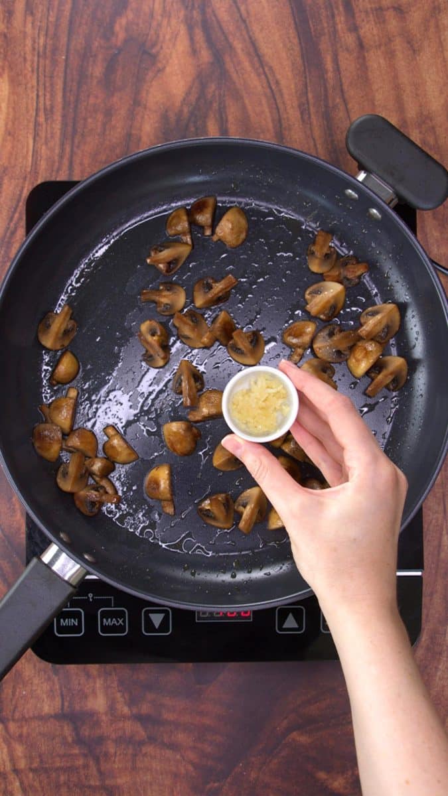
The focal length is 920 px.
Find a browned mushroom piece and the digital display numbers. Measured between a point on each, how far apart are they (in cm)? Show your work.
Browned mushroom piece: at (251, 508), depth ~ 66.6 cm
Digital display numbers: at (223, 616), depth ~ 67.5 cm
Offset across the image ~ 8.3 cm
Depth offset = 67.5 - 66.6 = 0.9 cm
Distance = sqrt(offset across the image**2 + depth offset**2) = sqrt(8.3**2 + 0.9**2) = 8.3 cm
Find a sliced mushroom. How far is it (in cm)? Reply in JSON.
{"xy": [160, 486], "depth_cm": 67.3}
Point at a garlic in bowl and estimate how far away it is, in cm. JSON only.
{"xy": [260, 403], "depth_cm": 64.6}
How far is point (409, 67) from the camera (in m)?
0.686
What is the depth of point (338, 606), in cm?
54.5
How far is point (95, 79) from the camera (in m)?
0.686
